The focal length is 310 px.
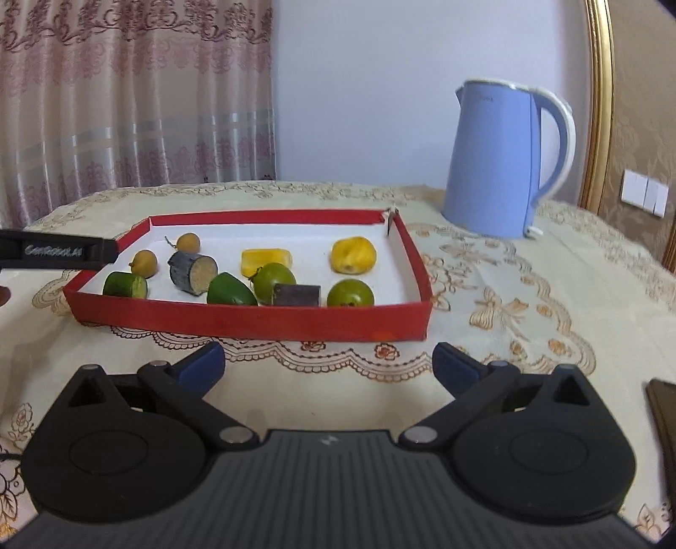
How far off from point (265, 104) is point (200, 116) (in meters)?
0.34

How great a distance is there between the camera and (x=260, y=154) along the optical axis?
135.7 centimetres

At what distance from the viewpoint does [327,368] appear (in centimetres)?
20.0

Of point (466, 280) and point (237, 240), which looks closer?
point (466, 280)

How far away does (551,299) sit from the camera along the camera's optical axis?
0.26 m

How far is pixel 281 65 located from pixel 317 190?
3.109 ft

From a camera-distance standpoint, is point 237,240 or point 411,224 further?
point 411,224

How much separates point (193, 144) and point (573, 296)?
1.19 m

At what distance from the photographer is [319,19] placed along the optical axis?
1.00 metres

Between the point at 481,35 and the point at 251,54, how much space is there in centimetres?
92.9

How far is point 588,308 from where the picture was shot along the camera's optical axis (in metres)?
0.25

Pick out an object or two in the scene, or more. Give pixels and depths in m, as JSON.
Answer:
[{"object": "blue kettle", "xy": [494, 161], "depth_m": 0.380}, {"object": "red tray", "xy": [249, 316], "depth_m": 0.206}]

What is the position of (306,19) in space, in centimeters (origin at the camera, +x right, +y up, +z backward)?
(-9.1, 104.4, -101.9)

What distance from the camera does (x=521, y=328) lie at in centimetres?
22.8

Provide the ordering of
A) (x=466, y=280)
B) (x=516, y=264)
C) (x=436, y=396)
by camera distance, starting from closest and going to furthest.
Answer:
(x=436, y=396)
(x=466, y=280)
(x=516, y=264)

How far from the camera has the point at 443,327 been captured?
23.5 cm

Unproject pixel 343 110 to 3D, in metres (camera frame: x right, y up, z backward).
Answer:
(0.061, 0.629, -1.152)

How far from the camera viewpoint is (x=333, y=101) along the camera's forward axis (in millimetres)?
1153
